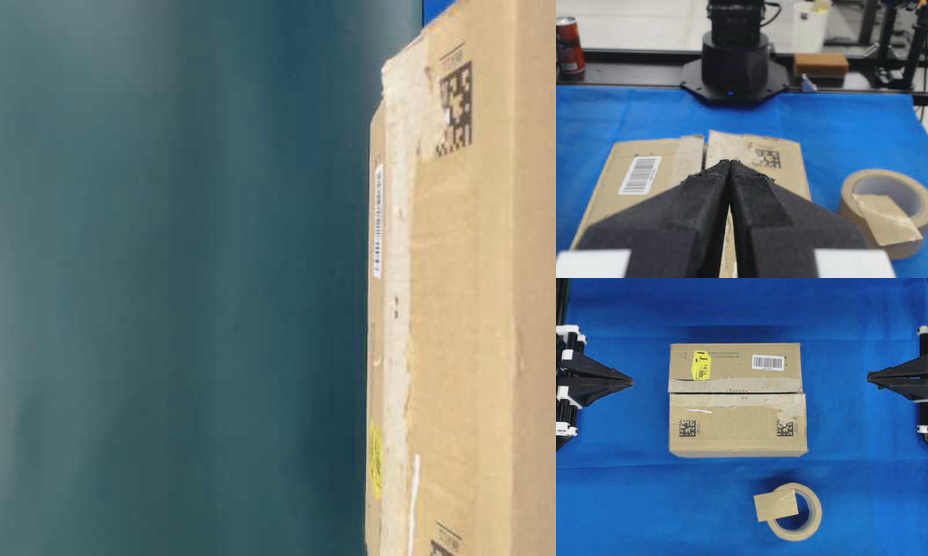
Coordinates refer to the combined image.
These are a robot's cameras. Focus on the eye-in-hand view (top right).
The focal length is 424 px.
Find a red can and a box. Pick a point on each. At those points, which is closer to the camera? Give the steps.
Red can: pixel (566, 44), depth ≈ 89.3 cm
Box: pixel (655, 174), depth ≈ 40.7 cm
Comparison: 40.7 < 89.3
Closer: box
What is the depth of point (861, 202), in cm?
47.4
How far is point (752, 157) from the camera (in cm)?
42.5
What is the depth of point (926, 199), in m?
0.474
